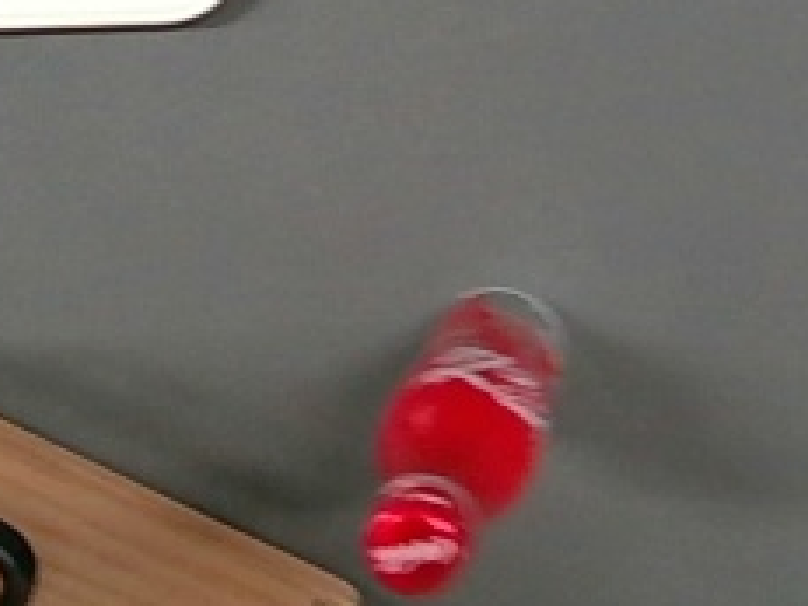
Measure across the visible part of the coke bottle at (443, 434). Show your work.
True span ≈ 5.0 cm
Opposite edges: (388, 406), (529, 477)
Span in pixels = √((529 − 388)² + (477 − 406)²) = 158 px
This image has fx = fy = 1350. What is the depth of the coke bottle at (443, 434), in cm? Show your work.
Distance from the camera = focal length × true span ÷ span in pixels = 1350 × 5.0 ÷ 158 = 42.7 cm
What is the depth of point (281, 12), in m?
0.520
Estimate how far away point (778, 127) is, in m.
0.521
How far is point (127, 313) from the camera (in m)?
0.549
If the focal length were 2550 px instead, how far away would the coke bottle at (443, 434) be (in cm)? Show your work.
Distance from the camera = focal length × true span ÷ span in pixels = 2550 × 5.0 ÷ 158 = 80.7 cm
